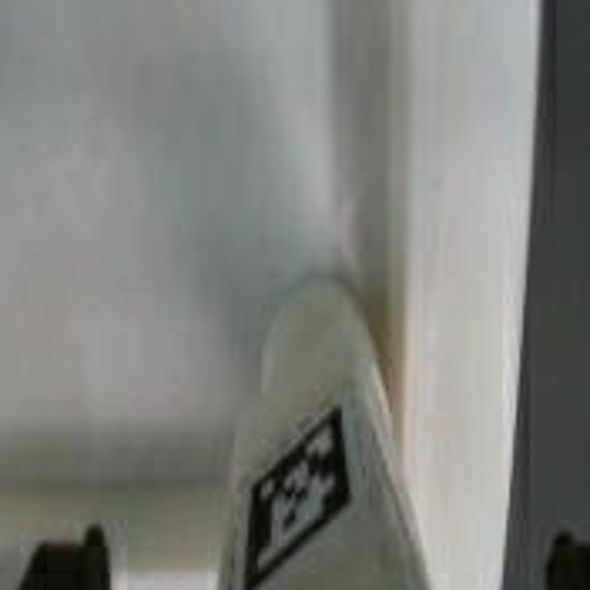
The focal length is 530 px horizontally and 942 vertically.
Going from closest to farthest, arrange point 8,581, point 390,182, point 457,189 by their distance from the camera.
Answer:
point 8,581
point 457,189
point 390,182

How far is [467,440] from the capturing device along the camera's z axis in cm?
12.9

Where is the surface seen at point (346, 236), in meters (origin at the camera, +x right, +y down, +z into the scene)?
(0.014, -0.009, 0.145)

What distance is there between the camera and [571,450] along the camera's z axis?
16.1 centimetres

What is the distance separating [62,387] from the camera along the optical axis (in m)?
0.151

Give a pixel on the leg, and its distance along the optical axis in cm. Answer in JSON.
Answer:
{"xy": [310, 467], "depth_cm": 9.6}

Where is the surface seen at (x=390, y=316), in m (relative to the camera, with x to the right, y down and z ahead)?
(0.026, 0.003, 0.144)

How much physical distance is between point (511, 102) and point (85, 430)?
12.2 cm

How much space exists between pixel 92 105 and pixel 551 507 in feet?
0.488

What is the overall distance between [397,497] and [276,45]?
74mm

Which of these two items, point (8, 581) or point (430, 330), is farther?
point (430, 330)

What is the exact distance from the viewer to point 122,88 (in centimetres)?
13.7

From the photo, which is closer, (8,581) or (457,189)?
(8,581)

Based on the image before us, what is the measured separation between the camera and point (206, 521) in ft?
0.478

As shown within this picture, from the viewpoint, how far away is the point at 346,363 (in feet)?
0.365

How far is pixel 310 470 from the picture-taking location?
96 millimetres

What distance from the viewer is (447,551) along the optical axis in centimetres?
13.4

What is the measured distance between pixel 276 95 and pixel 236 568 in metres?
0.073
